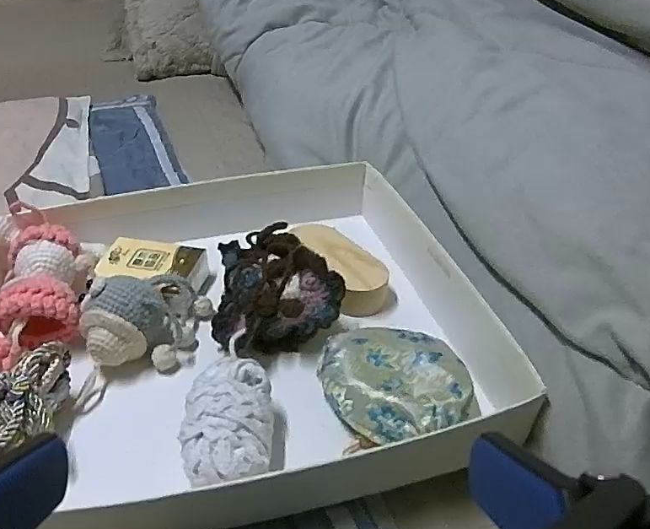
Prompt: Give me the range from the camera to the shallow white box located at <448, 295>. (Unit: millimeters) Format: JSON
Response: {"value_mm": 416}

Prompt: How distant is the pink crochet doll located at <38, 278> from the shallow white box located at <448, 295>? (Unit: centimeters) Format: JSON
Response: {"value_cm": 27.2}

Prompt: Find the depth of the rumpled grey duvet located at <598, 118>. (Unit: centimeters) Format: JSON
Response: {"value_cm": 42.0}

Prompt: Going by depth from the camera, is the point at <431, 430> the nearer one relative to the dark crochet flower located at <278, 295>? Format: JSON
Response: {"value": true}

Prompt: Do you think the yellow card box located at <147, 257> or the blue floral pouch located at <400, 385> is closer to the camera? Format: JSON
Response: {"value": "blue floral pouch"}

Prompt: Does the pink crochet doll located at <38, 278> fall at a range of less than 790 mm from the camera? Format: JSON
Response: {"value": true}

